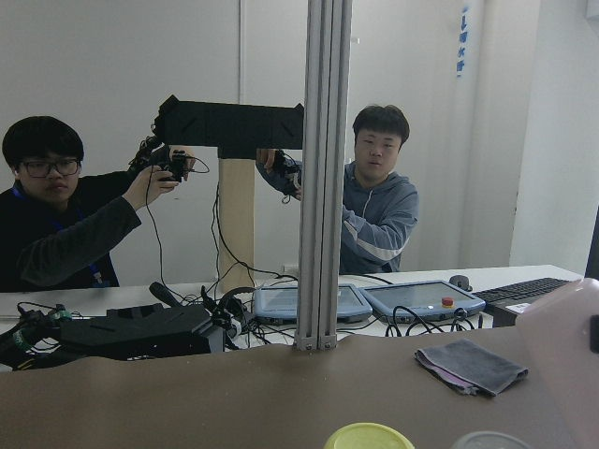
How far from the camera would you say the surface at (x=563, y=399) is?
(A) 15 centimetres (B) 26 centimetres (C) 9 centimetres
B
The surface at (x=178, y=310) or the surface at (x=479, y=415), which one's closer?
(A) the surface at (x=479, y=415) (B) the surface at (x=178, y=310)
A
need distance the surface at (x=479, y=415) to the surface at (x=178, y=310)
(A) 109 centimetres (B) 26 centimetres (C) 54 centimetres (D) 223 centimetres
C
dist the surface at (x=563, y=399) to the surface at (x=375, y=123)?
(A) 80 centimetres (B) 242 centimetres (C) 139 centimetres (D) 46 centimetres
C
